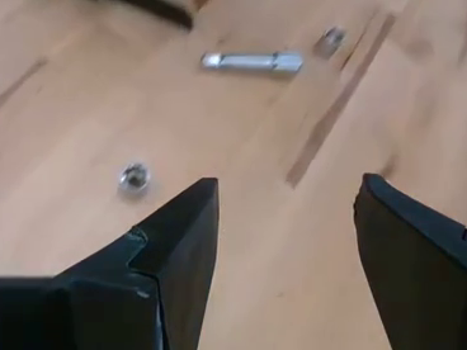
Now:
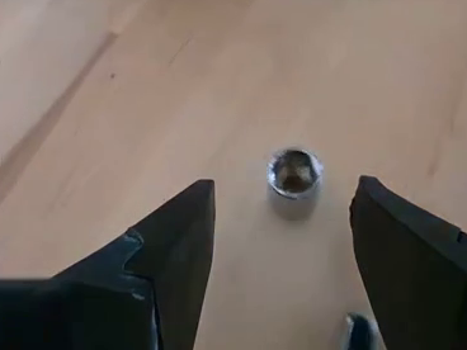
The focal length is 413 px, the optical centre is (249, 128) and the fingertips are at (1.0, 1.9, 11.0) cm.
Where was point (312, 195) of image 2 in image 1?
[142, 191]
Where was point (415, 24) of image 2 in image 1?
[230, 104]
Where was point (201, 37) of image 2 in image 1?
[103, 78]
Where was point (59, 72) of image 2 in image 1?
[1, 77]
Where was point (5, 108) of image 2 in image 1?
out of view
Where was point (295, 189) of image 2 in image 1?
[133, 187]
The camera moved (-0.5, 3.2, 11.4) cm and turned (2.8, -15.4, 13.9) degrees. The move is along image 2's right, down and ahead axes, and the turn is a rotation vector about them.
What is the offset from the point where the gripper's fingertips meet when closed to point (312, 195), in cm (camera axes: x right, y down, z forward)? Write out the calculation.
Same point in image 1: (142, 191)
Lens distortion: small
With the camera's turn undone = (142, 191) rotated by (-2.8, 15.4, -13.9) degrees = (274, 220)
Shift in x = 274 - 312 = -38 px
Pixels from centre = 274 - 249 = 25 px
Depth = (focal length × move right - pixels from centre × move ahead) / shift = (413 × (-0.5) - 25 × 11.4) / (-38) = (-206.5 - 285) / (-38) = -491.5 / (-38) = 12.9 cm
Right of the camera = (x - centre x) × depth / focal length = (312 - 249) × 12.9 / 413 = 2.0 cm
Down from the camera = (y - centre y) × depth / focal length = (195 - 128) × 12.9 / 413 = 2.1 cm
From the fingertips = (right, down, depth) - fingertips = (2.0, 2.1, 12.9) - (1.0, 1.9, 11.0) = (1.0, 0.2, 1.9) cm
If I closed now, would that point be between the fingertips? no
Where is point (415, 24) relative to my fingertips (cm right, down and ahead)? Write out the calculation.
Same point in image 1: (230, 104)
Lens distortion: small
With the camera's turn undone = (230, 104) rotated by (-2.8, 15.4, -13.9) degrees = (338, 116)
Shift in y = 116 - 24 = 92 px
Pixels from centre = 116 - 128 = -12 px
Depth = (focal length × move down - pixels from centre × move ahead) / shift = (413 × 3.2 - (-12) × 11.4) / 92 = (1321.6 - (-136.8)) / 92 = 1458.4 / 92 = 15.9 cm
Right of the camera = (x - centre x) × depth / focal length = (415 - 249) × 15.9 / 413 = 6.4 cm
Down from the camera = (y - centre y) × depth / focal length = (24 - 128) × 15.9 / 413 = -4.0 cm
From the fingertips = (right, down, depth) - fingertips = (6.4, -4.0, 15.9) - (1.0, 1.9, 11.0) = (5.4, -5.9, 4.9) cm
If I closed now, would that point be between the fingertips? no
